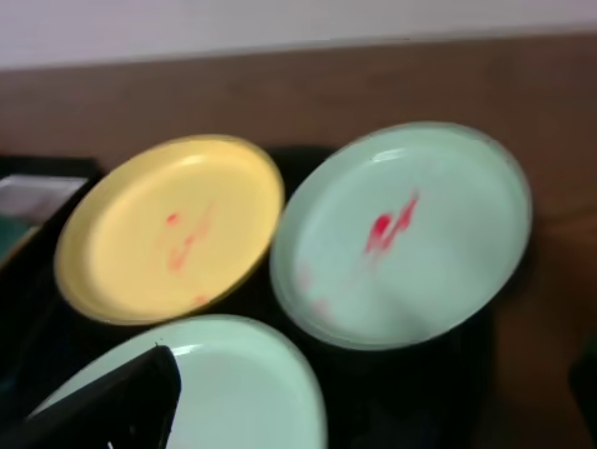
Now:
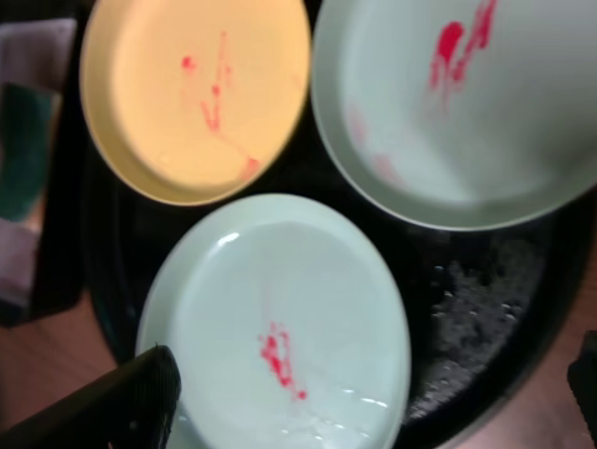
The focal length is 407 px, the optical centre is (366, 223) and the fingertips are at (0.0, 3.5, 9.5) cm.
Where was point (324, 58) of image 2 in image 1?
[289, 225]
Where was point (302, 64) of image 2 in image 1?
[269, 230]
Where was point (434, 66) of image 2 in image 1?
[368, 241]
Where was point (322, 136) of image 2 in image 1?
[272, 280]
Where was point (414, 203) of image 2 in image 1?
[341, 335]
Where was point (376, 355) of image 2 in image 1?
out of view
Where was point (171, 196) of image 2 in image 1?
[112, 315]
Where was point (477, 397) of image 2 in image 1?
out of view
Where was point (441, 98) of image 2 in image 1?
[372, 260]
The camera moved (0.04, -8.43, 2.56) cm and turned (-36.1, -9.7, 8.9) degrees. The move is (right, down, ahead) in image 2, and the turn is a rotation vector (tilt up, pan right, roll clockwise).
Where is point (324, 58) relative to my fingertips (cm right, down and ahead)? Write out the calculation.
Match in image 1: (289, 225)
Lens distortion: small
Corrected for the turn = (289, 225) rotated by (36.1, 9.7, -8.9) degrees = (330, -57)
Disparity in y = -57 - 58 = -115 px
Pixels from centre = -57 - 223 = -280 px
Depth = (focal length * move down - pixels from centre * move ahead) / disparity = (407 * (-8.43) - (-280) * 2.56) / (-115) = (-3431.01 - (-716.8)) / (-115) = -2714.21 / (-115) = 23.6 cm
Right of the camera = (x - centre x) * depth / focal length = (324 - 366) * 23.6 / 407 = -2.4 cm
Down from the camera = (y - centre y) * depth / focal length = (58 - 223) * 23.6 / 407 = -9.6 cm
From the fingertips = (right, down, depth) - fingertips = (-2.4, -9.6, 23.6) - (0.0, 3.5, 9.5) = (-2.4, -13.1, 14.1) cm
Is that point where the fingertips would close? no
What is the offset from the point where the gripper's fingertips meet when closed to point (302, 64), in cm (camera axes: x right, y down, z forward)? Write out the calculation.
Match in image 1: (269, 230)
Lens distortion: small
Corrected for the turn = (269, 230) rotated by (36.1, 9.7, -8.9) degrees = (309, -44)
Disparity in y = -44 - 64 = -108 px
Pixels from centre = -44 - 223 = -267 px
Depth = (focal length * move down - pixels from centre * move ahead) / disparity = (407 * (-8.43) - (-267) * 2.56) / (-108) = (-3431.01 - (-683.52)) / (-108) = -2747.49 / (-108) = 25.4 cm
Right of the camera = (x - centre x) * depth / focal length = (302 - 366) * 25.4 / 407 = -4.0 cm
Down from the camera = (y - centre y) * depth / focal length = (64 - 223) * 25.4 / 407 = -9.9 cm
From the fingertips = (right, down, depth) - fingertips = (-4.0, -9.9, 25.4) - (0.0, 3.5, 9.5) = (-4.0, -13.4, 15.9) cm
Is that point where the fingertips would close? no
